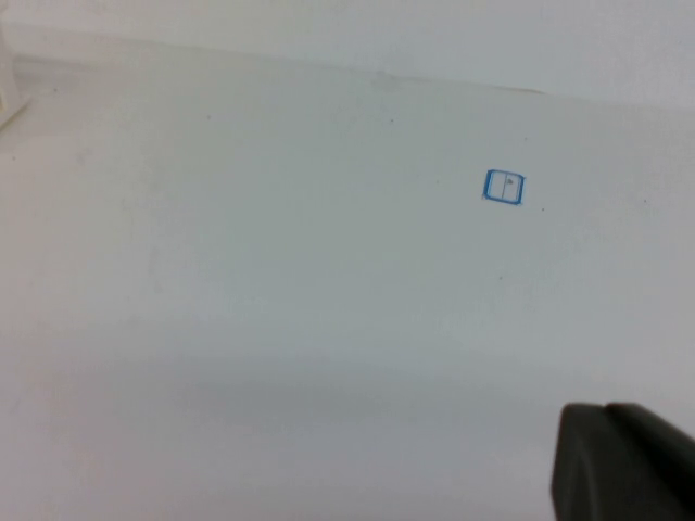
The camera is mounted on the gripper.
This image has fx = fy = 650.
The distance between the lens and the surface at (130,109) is 44.4 cm.
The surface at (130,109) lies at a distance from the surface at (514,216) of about 26.3 cm.
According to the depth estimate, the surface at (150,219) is 36.9 cm from the camera.
